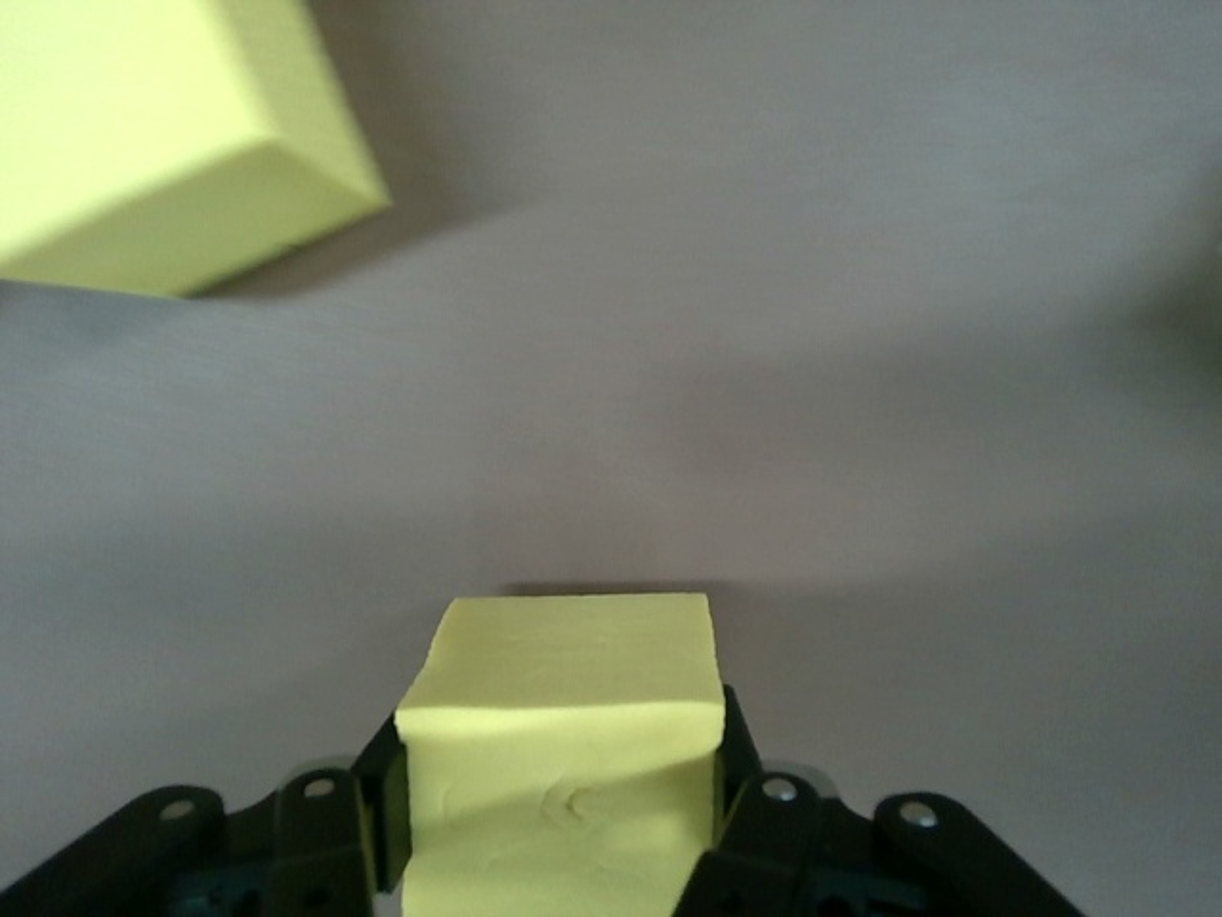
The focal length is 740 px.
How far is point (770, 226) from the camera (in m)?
0.181
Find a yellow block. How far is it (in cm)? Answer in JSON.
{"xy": [180, 138], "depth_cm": 12.4}
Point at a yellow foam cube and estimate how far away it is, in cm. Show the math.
Location: (558, 721)
Endpoints: (409, 755), (713, 755)
Size in the image = 713 - 409 = 304 px
Real size ≈ 5.1 cm
Depth = focal length · real size / size in the image = 740 · 5.1 / 304 = 12.4 cm
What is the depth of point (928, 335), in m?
0.184
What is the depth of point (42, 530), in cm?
20.0
